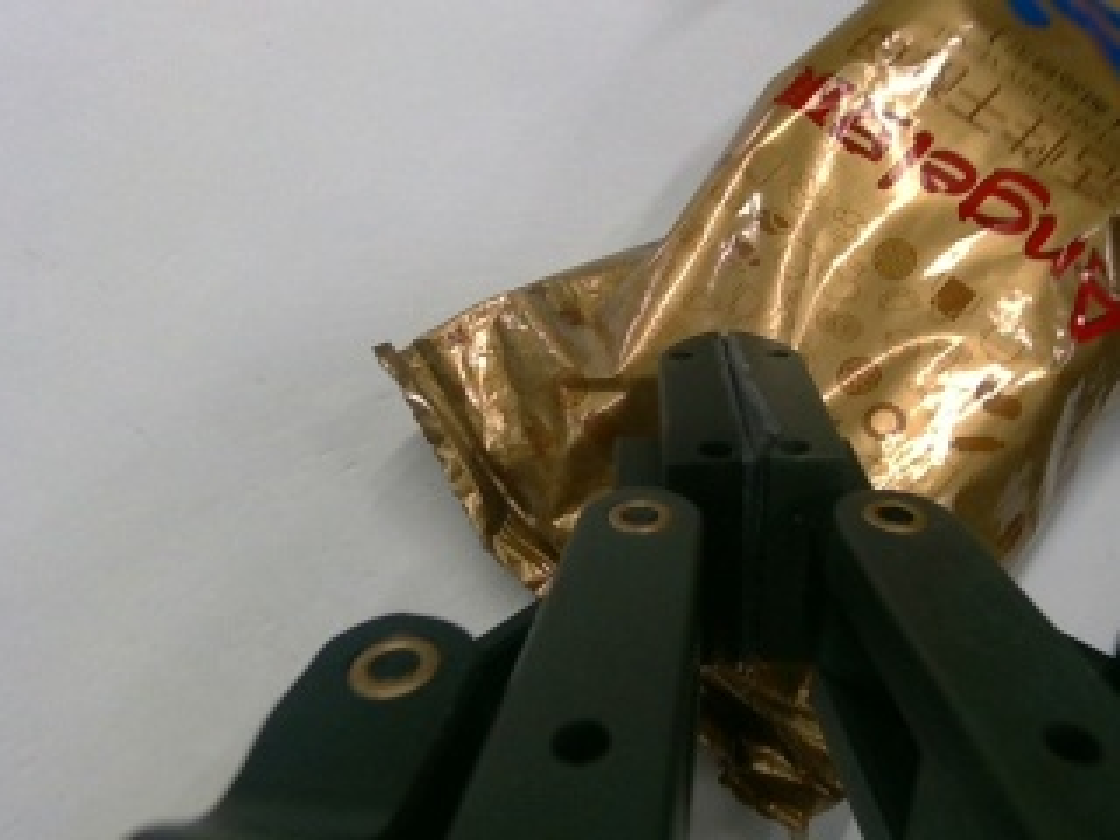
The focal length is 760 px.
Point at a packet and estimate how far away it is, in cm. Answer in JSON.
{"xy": [1020, 173], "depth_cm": 11.3}
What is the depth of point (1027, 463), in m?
0.10
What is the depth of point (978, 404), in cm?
10.4
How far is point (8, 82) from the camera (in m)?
0.17
